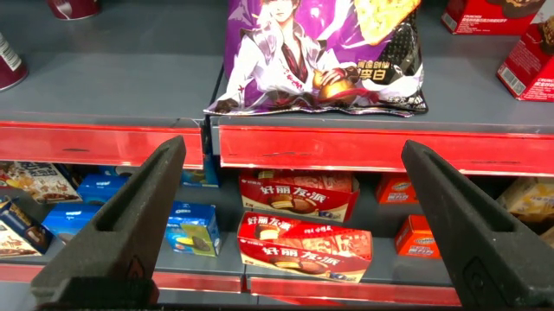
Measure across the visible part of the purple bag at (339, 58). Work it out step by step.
Actual span ≈ 15.4 cm
Endpoints: (225, 58), (420, 58)
Span in the image = 420 − 225 = 195 px
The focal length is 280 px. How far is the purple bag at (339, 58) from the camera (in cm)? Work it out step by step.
Distance from the camera = focal length × actual span / span in the image = 280 × 15.4 / 195 = 22.1 cm
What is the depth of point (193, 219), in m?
0.479
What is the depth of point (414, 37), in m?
0.213
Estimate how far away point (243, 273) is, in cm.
53.8
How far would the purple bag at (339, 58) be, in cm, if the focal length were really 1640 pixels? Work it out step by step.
Distance from the camera = focal length × actual span / span in the image = 1640 × 15.4 / 195 = 129.5 cm
